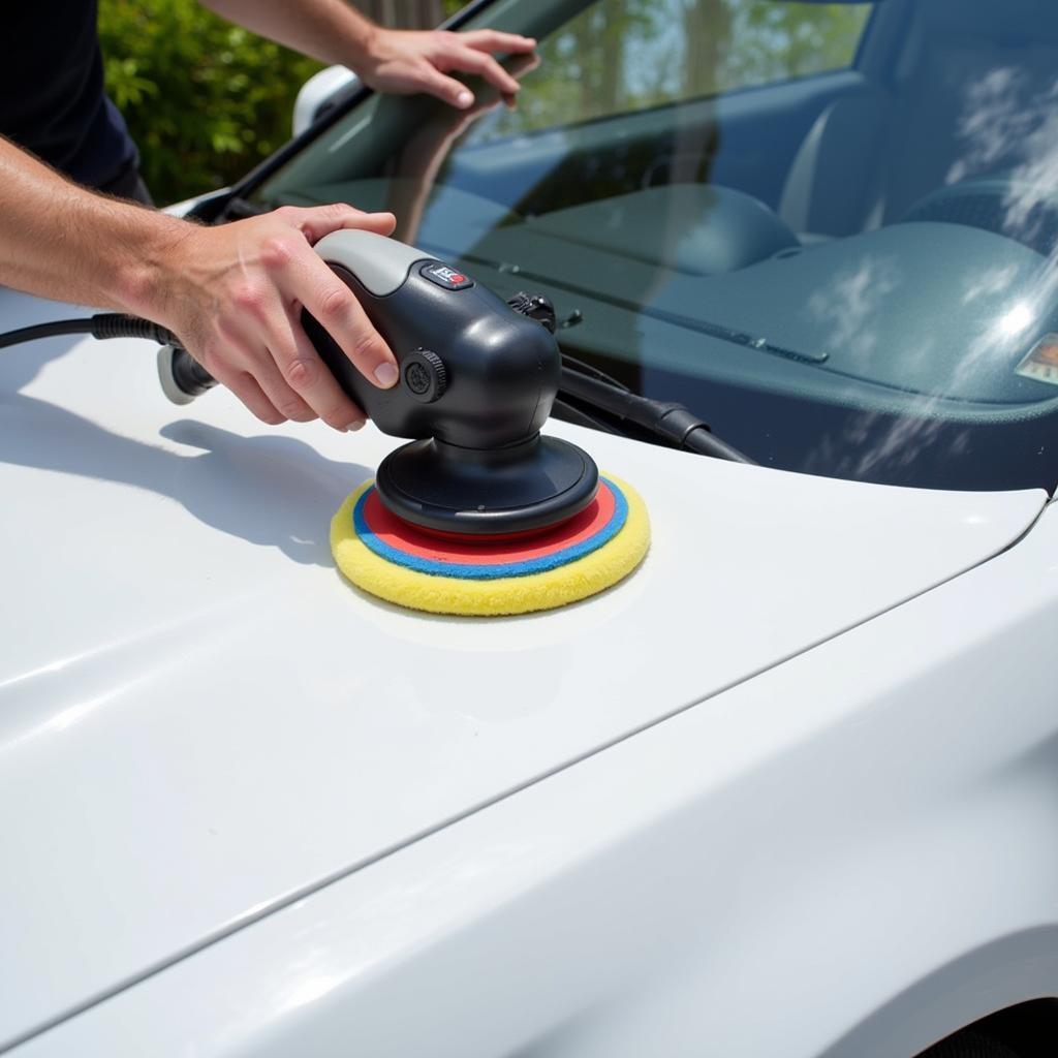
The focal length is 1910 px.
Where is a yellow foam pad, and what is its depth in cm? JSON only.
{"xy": [498, 588], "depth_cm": 104.2}
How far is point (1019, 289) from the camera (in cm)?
122.2
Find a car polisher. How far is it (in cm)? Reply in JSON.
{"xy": [460, 447], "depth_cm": 109.5}
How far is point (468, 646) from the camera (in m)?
1.021
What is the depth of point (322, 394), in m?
1.119
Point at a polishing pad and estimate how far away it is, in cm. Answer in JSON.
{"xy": [490, 558], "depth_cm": 106.6}
